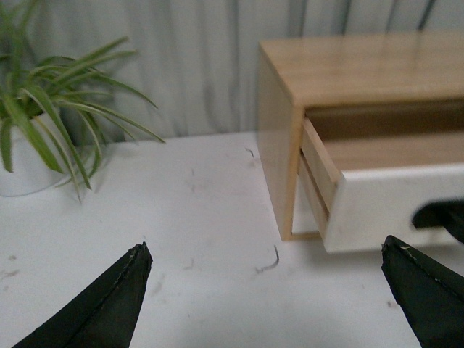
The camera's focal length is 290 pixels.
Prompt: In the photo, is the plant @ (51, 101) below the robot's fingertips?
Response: No

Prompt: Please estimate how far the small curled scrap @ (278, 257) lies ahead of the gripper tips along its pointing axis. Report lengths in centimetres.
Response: ~19.4 centimetres

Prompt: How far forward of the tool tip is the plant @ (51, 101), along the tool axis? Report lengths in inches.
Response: ~13.6 inches

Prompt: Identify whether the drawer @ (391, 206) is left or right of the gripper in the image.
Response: Right

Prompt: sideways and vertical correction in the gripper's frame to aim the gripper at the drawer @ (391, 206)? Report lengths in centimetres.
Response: 10.8 centimetres to the right / 5.4 centimetres down

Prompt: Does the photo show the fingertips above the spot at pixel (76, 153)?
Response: No

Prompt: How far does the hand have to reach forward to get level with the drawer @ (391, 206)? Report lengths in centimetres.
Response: ~9.4 centimetres

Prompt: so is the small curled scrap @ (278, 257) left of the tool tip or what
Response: No

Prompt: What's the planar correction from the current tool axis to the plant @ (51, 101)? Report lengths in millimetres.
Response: 274 millimetres to the left / 44 millimetres down

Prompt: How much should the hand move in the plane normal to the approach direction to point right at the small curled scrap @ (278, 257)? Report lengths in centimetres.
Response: 5.1 centimetres to the right / 20.6 centimetres down

